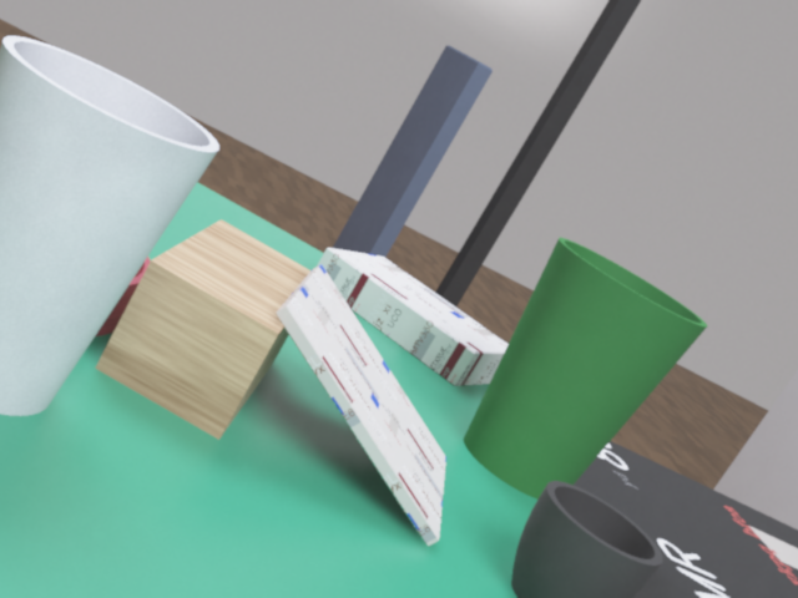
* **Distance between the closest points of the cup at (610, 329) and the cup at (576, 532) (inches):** 2.9
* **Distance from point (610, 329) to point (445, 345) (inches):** 5.8
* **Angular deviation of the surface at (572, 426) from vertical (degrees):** 6
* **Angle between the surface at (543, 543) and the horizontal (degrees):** 83
